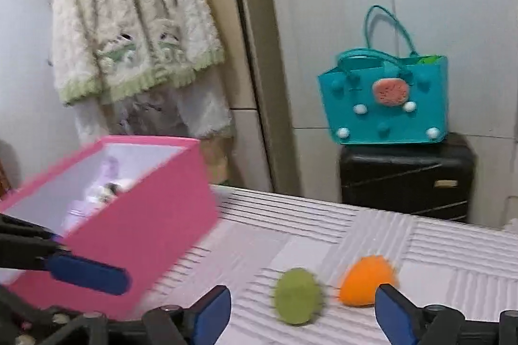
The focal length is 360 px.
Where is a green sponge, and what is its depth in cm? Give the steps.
Position in the image: (297, 294)
Endpoints: (284, 272), (309, 320)
Apparent span = √((309 − 284)² + (320 − 272)²) = 54 px
Real span ≈ 4.5 cm
Depth = focal length × real span ÷ apparent span = 360 × 4.5 ÷ 54 = 30.0 cm
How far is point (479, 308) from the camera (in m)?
0.271
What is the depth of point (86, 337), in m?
0.075
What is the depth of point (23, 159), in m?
1.165
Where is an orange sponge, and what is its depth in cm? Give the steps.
Position in the image: (360, 283)
Endpoints: (340, 301), (389, 264)
Apparent span = √((389 − 340)² + (301 − 264)²) = 61 px
Real span ≈ 5.1 cm
Depth = focal length × real span ÷ apparent span = 360 × 5.1 ÷ 61 = 30.1 cm
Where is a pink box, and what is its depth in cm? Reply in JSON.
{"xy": [157, 219], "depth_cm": 33.8}
